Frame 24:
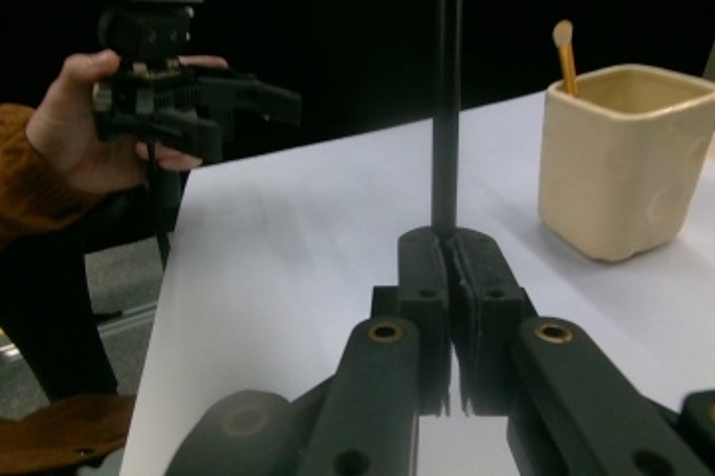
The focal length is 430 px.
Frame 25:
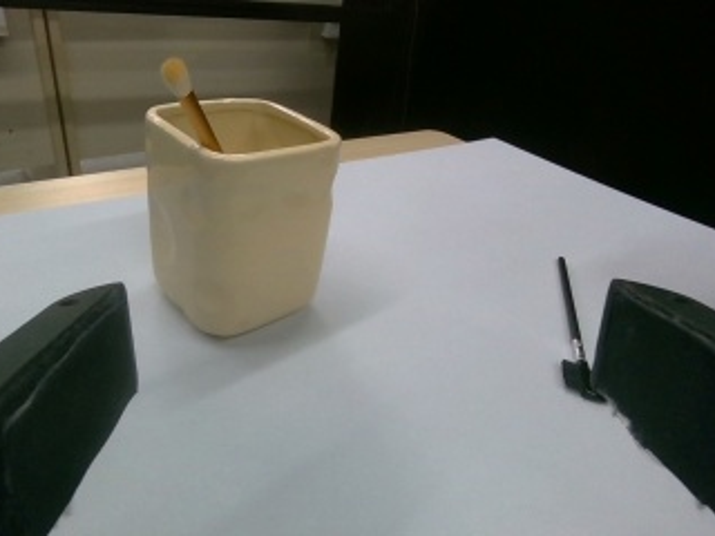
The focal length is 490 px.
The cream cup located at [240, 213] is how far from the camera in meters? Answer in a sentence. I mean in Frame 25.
The depth is 0.224 m.
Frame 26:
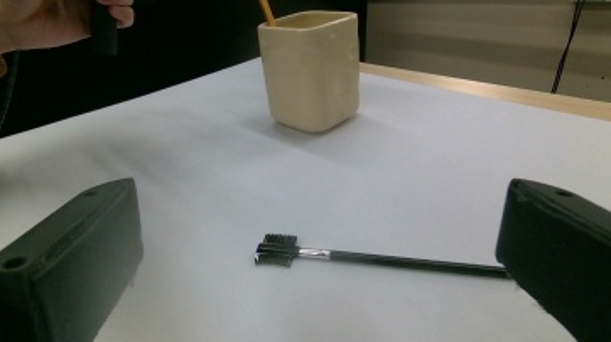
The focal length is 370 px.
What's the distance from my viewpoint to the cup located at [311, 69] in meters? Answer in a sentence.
I'd estimate 0.347 m.
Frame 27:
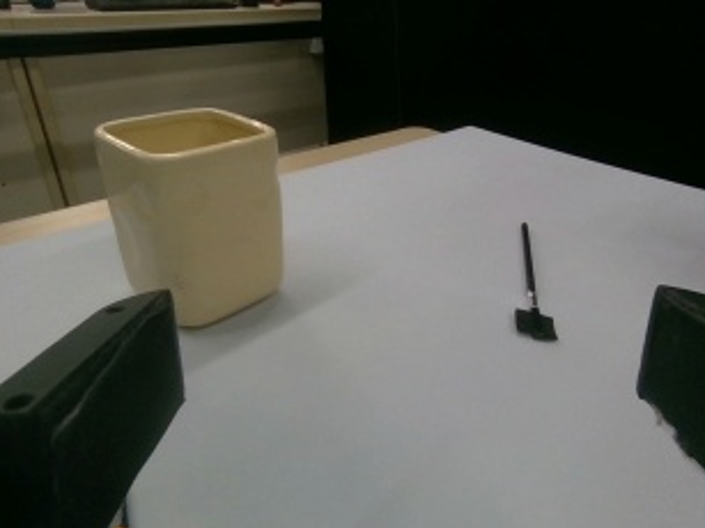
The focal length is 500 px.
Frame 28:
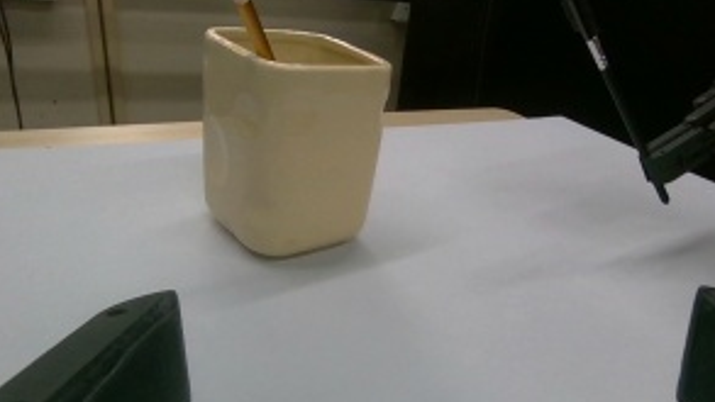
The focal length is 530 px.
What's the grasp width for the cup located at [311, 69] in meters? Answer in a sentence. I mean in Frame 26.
That'd be about 0.098 m.
